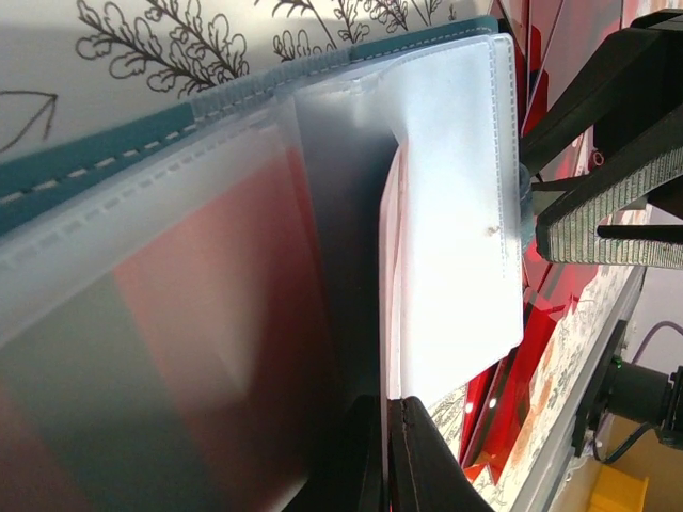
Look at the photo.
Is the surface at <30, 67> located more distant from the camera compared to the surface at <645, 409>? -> No.
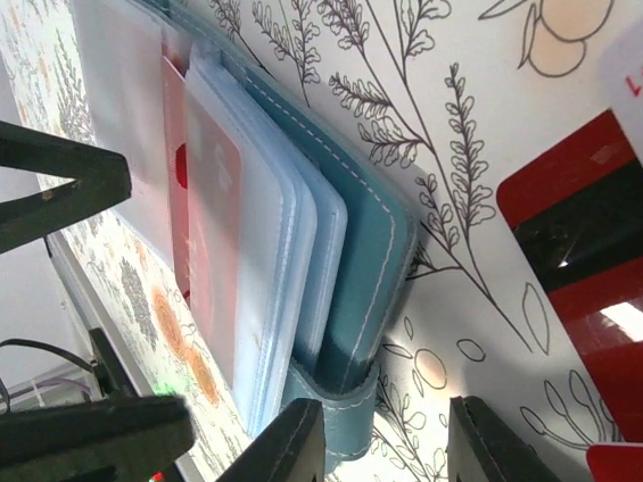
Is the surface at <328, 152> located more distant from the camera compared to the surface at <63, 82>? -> No.
